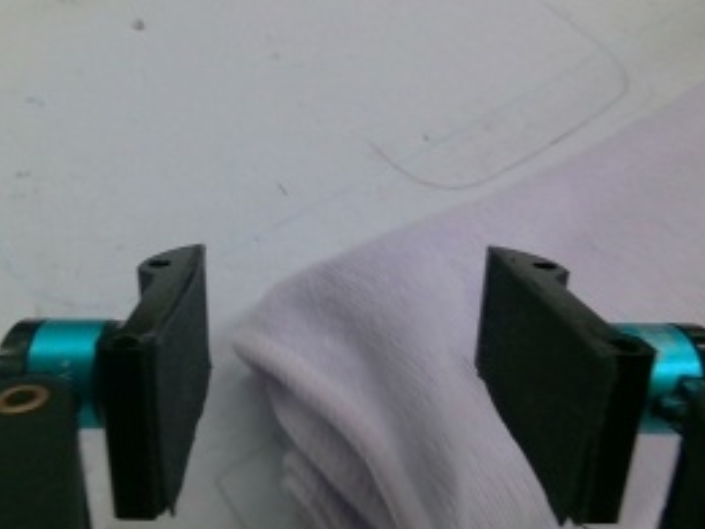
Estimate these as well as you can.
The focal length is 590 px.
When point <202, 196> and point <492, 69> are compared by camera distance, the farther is point <492, 69>.
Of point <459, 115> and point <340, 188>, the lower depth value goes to point <340, 188>.
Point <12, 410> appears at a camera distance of 6.2 cm.
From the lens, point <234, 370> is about 16.6 cm away.
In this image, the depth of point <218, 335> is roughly 17.0 cm.
